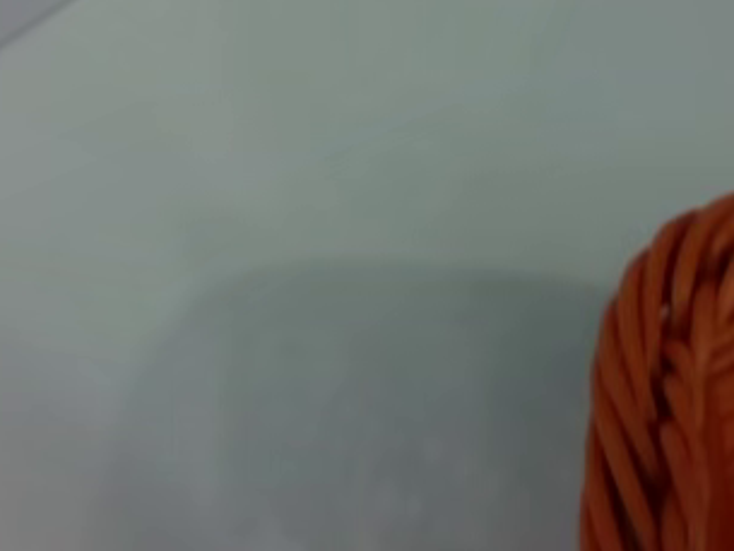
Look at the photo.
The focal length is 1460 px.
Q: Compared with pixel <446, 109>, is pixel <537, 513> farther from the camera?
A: no
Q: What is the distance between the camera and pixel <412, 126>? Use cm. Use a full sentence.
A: From the look of it, pixel <412, 126> is 35 cm from the camera.
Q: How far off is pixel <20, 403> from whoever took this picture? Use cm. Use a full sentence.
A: The estimated depth of pixel <20, 403> from the camera is 31 cm.
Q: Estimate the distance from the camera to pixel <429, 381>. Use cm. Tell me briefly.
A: Pixel <429, 381> sits 32 cm from the camera.
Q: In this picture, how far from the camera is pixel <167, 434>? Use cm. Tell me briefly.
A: The camera sees pixel <167, 434> at a depth of 31 cm.
